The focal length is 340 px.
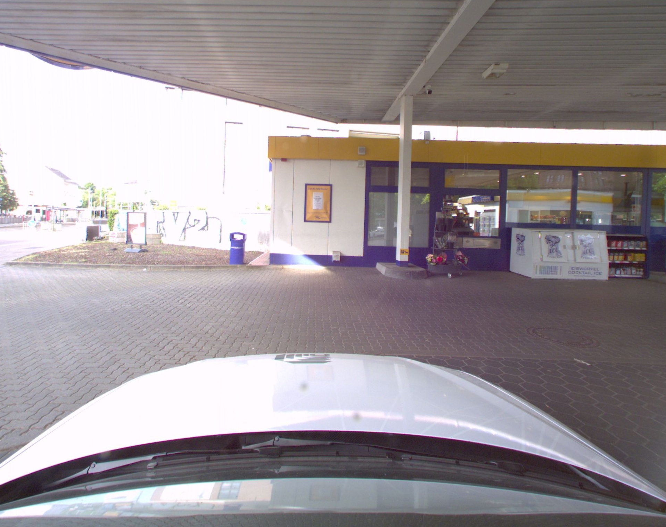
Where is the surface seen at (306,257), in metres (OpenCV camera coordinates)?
(-0.78, -0.19, 9.41)

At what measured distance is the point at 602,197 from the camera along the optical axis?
572 inches

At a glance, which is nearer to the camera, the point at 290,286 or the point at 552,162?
the point at 290,286

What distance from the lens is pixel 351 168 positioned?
9216mm

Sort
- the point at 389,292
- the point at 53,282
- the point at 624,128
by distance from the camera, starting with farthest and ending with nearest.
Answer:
the point at 624,128 > the point at 53,282 > the point at 389,292

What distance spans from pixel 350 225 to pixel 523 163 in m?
4.93

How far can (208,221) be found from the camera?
15.6 m

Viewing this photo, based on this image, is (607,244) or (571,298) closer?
(571,298)

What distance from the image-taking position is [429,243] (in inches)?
378

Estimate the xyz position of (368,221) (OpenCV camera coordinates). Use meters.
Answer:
(0.94, -1.16, 9.47)

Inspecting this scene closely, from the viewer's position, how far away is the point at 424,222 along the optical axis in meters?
9.62

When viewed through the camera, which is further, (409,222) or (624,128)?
(624,128)

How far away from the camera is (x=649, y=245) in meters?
10.1

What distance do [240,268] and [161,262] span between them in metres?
2.68

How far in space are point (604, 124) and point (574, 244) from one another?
511 centimetres

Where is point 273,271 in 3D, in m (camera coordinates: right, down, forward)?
(-1.60, 0.19, 8.85)

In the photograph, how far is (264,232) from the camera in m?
14.0

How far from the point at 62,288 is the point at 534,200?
16.3 m

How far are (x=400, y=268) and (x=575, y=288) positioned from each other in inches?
142

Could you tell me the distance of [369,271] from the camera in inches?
354

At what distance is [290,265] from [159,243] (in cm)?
1205

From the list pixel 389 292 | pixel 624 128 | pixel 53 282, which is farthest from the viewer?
pixel 624 128

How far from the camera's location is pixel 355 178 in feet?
30.4
